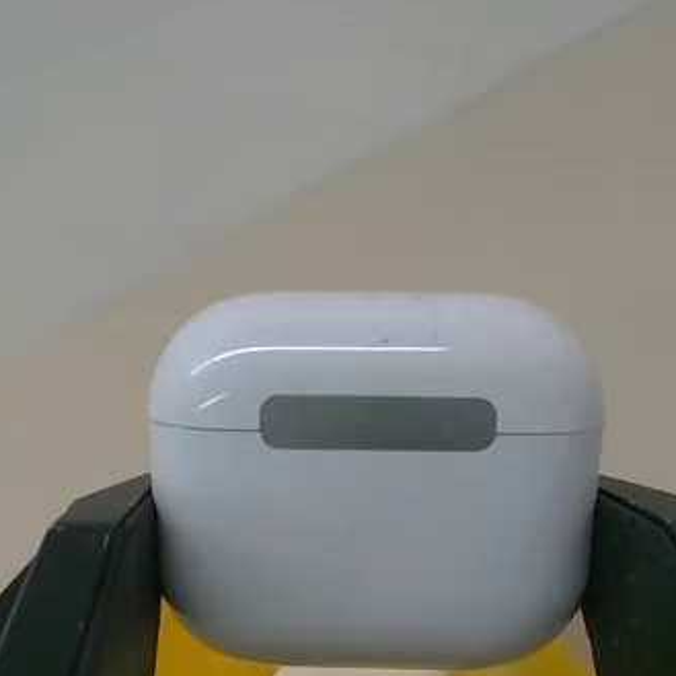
- What's the range from the camera to the white case at [379, 459]? Reply in plain English.
- Roughly 0.083 m.
- Compared to 0.027 m, is the white case at [379, 459] wider?
- yes
